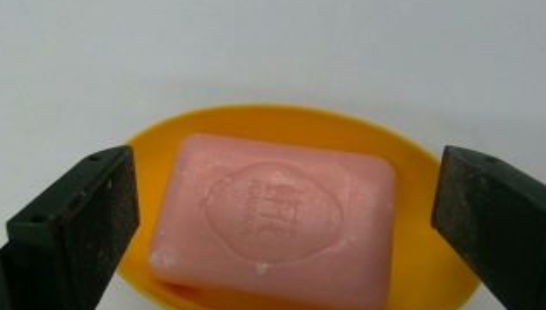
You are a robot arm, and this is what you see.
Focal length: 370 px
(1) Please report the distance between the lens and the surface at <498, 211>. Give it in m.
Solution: about 0.078m
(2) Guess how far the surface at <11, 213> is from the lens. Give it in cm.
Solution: about 18.6cm
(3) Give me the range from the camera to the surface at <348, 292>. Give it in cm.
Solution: about 11.1cm
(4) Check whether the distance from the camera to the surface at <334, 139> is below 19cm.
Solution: yes
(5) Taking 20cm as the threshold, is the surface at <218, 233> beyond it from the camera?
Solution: no
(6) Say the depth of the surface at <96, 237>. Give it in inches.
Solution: about 2.9in
